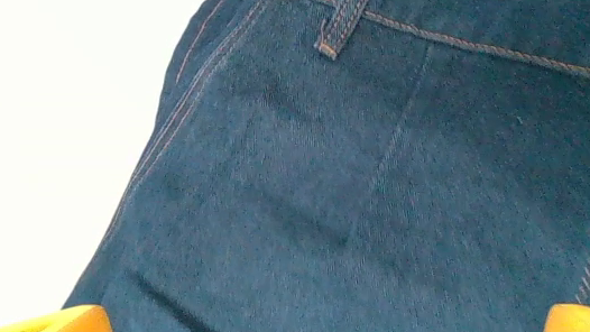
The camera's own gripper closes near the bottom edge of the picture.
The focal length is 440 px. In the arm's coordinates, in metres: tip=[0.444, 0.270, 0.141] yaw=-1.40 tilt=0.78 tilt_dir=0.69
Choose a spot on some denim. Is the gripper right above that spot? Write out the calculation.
Denim: at (411, 150)
Spot straight below the gripper: (432, 291)
Offset right in the image ≈ -0.008 m
Offset up in the image ≈ 0.060 m
Image right, in the arm's axes = (cos(yaw), sin(yaw)) = (cos(-1.40), sin(-1.40)) = (0.170, -0.985)
Image up, in the arm's axes = (-sin(yaw), cos(yaw)) = (0.985, 0.170)
Move = offset right × image right + offset up × image up = -0.008 × (0.170, -0.985) + 0.060 × (0.985, 0.170) = (0.058, 0.018) m
New position = tip + move = (0.444, 0.270) + (0.058, 0.018) = (0.502, 0.288) m
Length of the move = √(0.058² + 0.018²) = 0.061 m
Lined up (within 0.02 m)? 0.061 ≥ 0.02, so no
